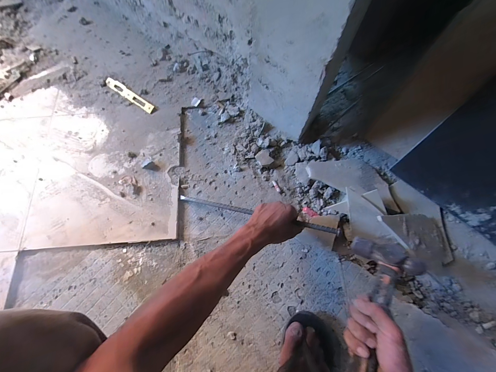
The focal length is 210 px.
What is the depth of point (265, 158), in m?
0.600
